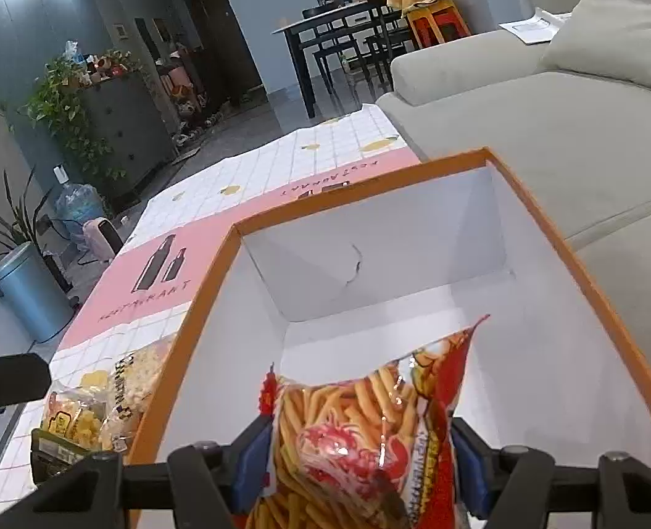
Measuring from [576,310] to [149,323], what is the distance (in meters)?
0.461

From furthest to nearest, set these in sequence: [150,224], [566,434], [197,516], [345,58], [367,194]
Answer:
[345,58] > [150,224] > [367,194] > [566,434] > [197,516]

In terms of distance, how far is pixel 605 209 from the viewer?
374 mm

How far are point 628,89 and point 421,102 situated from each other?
1.540ft

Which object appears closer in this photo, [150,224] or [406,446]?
[406,446]

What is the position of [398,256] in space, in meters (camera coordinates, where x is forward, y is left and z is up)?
(0.351, -0.055, 0.006)

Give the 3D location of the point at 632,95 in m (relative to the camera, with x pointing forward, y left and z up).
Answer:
(0.561, -0.457, 0.275)

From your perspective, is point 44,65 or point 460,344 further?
point 44,65

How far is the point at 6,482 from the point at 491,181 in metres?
0.536

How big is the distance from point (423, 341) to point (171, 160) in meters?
3.671

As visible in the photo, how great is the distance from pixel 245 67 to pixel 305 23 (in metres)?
2.358

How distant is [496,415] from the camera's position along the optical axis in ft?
0.803

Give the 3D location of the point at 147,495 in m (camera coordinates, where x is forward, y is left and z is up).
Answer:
(0.081, 0.037, -0.046)

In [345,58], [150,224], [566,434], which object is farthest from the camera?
[345,58]

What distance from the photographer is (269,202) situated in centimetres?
69.1

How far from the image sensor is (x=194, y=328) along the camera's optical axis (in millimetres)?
254

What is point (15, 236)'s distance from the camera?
1.839 metres

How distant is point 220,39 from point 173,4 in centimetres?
79.8

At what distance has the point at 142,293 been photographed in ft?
1.947

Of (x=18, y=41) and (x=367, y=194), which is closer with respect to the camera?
(x=367, y=194)

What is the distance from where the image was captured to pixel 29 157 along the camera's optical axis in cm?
219.0

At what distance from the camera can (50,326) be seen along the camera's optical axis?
63.38 inches

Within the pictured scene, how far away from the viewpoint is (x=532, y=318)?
28.2cm
